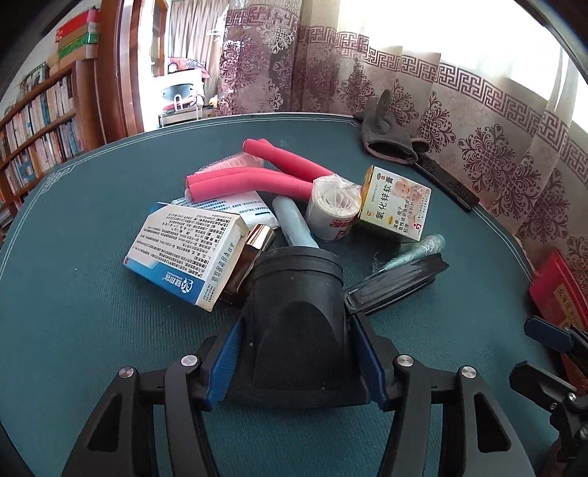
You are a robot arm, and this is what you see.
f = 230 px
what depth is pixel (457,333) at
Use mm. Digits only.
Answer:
138
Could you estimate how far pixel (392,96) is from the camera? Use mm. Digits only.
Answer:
404
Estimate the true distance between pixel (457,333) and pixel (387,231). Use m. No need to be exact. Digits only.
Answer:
0.10
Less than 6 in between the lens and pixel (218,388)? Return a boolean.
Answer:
True
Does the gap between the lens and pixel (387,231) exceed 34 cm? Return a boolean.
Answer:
False
